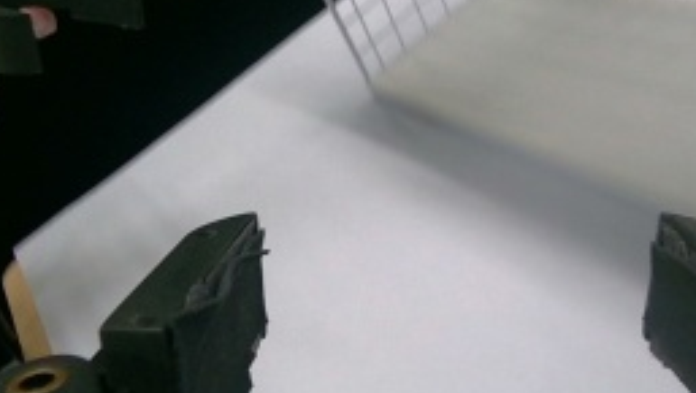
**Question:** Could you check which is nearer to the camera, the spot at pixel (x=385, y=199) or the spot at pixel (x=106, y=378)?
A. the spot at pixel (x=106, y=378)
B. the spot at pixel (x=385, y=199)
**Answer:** A

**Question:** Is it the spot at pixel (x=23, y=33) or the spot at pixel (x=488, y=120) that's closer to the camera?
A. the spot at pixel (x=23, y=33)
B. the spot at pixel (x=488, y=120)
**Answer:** A

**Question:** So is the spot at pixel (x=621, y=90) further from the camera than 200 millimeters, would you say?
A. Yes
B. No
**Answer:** A

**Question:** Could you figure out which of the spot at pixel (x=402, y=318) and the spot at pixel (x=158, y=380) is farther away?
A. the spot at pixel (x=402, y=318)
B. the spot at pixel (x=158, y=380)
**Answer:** A

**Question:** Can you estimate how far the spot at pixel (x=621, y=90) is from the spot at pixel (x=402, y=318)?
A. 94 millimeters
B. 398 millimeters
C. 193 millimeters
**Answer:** C

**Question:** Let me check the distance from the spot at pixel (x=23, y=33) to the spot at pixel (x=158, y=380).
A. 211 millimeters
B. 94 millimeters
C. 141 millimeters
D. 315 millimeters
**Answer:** A

